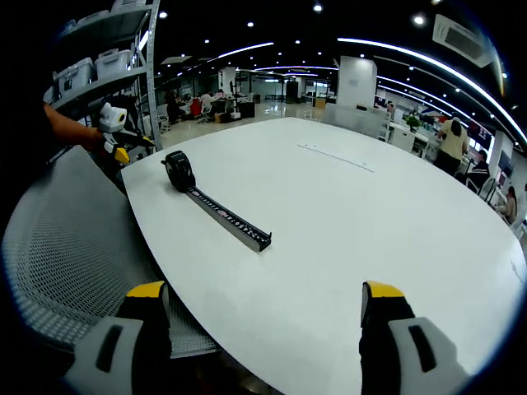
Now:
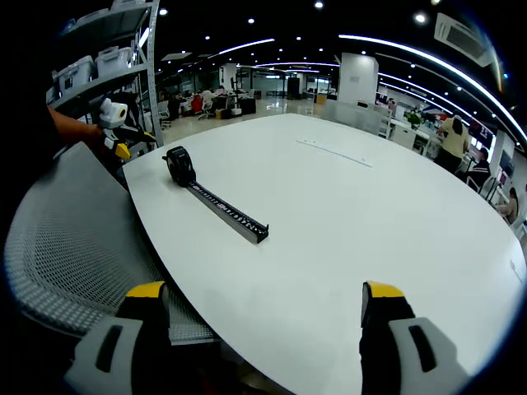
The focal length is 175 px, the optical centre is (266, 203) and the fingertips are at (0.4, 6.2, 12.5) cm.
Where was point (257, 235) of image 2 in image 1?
[260, 243]
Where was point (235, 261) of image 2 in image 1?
[237, 270]
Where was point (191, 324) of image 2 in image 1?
[192, 335]
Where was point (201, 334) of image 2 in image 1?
[202, 345]
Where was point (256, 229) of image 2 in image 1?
[258, 237]
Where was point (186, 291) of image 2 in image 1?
[186, 301]
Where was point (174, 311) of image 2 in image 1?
[175, 322]
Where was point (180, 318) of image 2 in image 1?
[181, 329]
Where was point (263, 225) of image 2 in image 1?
[266, 233]
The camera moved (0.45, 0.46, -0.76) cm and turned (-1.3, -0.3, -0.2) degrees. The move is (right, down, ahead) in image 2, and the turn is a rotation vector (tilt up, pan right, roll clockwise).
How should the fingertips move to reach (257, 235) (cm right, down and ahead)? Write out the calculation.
Same point in image 1: (260, 243)
Lens distortion: small
With the camera's turn undone = (260, 243) rotated by (1.3, 0.3, 0.2) degrees = (261, 239)
Disparity in x = 261 − 257 = 4 px, too small to triangulate
Depth by eye ≈ 25.2 cm
Right of the camera = (x − centre x) × depth / focal length = (257 − 266) × 25.2 / 175 = -1.3 cm
Down from the camera = (y − centre y) × depth / focal length = (235 − 203) × 25.2 / 175 = 4.6 cm
From the fingertips = (right, down, depth) − fingertips = (-1.3, 4.6, 25.2) − (0.4, 6.2, 12.5) = (-1.7, -1.6, 12.7) cm
If I closed now, would that point be between the fingertips? no
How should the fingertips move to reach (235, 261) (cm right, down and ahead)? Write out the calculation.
Same point in image 1: (237, 270)
Lens distortion: small
With the camera's turn undone = (237, 270) rotated by (1.3, 0.3, 0.2) degrees = (238, 265)
Disparity in y = 265 − 261 = 4 px, too small to triangulate
Depth by eye ≈ 23.1 cm
Right of the camera ≈ -4.3 cm
Down from the camera ≈ 8.0 cm
From the fingertips = (right, down, depth) − fingertips = (-4.3, 8.0, 23.1) − (0.4, 6.2, 12.5) = (-4.7, 1.8, 10.6) cm
If I closed now, would that point be between the fingertips? no
